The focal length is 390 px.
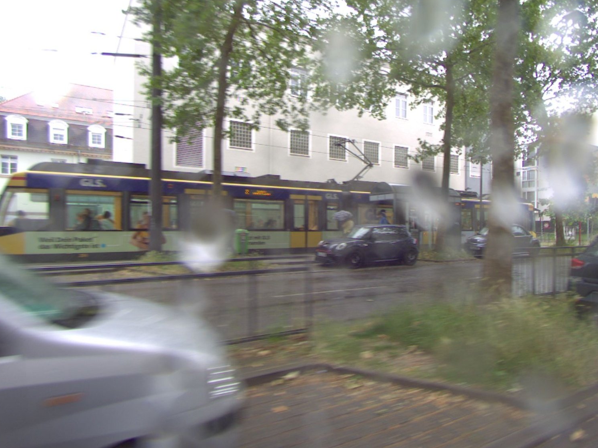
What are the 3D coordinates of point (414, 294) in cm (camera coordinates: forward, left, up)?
(547, -162, -95)

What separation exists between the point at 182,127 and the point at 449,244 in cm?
1275

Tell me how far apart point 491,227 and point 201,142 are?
19586 mm

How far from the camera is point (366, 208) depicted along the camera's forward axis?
59.7 ft

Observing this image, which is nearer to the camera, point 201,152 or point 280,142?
point 201,152

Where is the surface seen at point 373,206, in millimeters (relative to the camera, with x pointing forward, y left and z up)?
(18433, -3553, 794)

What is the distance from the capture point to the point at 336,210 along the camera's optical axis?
50.4ft

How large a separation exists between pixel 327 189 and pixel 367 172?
12.0m

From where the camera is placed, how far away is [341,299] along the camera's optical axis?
15186mm

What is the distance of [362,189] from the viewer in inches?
714

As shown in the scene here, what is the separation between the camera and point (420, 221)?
17254 mm

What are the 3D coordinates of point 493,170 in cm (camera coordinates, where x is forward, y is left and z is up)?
(488, -245, 65)

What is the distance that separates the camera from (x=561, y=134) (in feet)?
72.4

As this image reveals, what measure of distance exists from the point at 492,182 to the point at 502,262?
0.97 meters

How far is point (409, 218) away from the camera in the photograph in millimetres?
17370

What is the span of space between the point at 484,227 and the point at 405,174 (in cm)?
2619

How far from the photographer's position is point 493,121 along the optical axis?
5.03m

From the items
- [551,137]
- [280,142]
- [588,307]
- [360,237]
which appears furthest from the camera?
[280,142]

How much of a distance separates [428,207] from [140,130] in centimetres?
1491

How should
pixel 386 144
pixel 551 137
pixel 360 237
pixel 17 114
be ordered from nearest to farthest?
pixel 360 237 < pixel 551 137 < pixel 386 144 < pixel 17 114

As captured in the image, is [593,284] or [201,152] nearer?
[593,284]

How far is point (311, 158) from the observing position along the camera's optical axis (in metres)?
26.0

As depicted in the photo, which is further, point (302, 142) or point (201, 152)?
point (302, 142)
